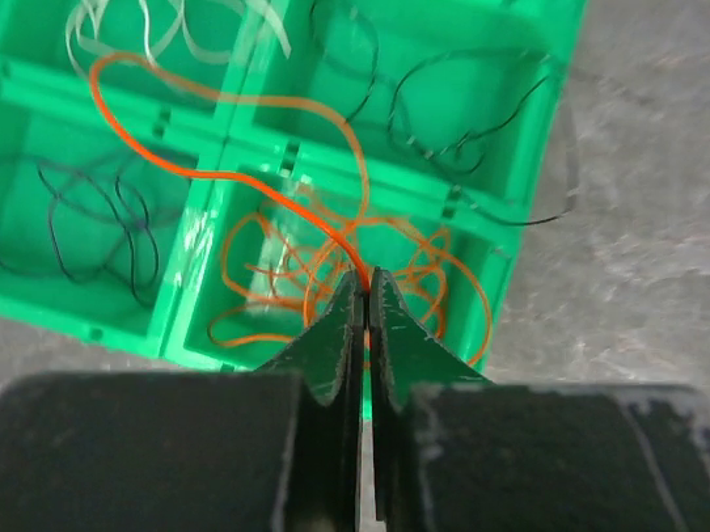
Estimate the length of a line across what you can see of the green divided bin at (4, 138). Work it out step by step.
Physical size ≈ 11.5 cm
Opposite edges: (36, 324), (93, 112)
Size in the image = √((93 − 36)² + (324 − 112)²) = 220 px
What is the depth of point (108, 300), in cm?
31.0
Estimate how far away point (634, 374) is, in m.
0.352
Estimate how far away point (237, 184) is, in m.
0.275
